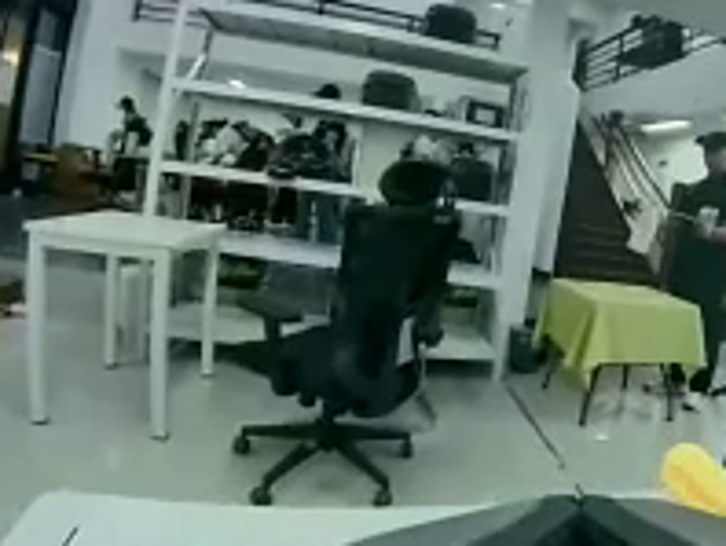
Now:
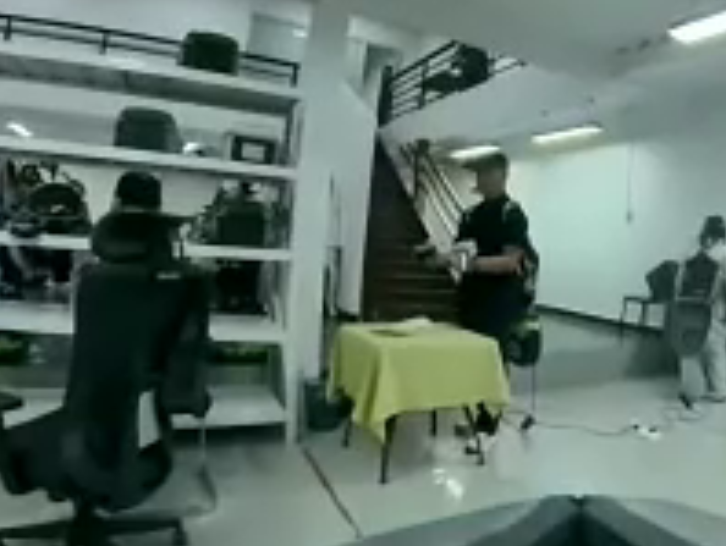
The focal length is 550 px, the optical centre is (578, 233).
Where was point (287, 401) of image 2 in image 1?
[495, 342]
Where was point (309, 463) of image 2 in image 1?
[514, 400]
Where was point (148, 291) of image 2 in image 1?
[419, 232]
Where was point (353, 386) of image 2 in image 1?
[564, 334]
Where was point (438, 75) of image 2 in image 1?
[633, 50]
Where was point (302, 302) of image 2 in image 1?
[515, 255]
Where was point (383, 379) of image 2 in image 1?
[596, 330]
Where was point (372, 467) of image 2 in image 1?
[571, 409]
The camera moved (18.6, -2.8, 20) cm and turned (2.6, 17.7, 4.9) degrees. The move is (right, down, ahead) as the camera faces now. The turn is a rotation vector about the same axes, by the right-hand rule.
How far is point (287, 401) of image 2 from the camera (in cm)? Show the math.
Match in image 1: (495, 342)
Lens distortion: too large to triangulate
Depth by eye ≈ 267.8 cm
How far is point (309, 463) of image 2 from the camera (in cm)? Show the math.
Match in image 1: (514, 400)
Lens distortion: too large to triangulate
Depth by eye ≈ 237.8 cm
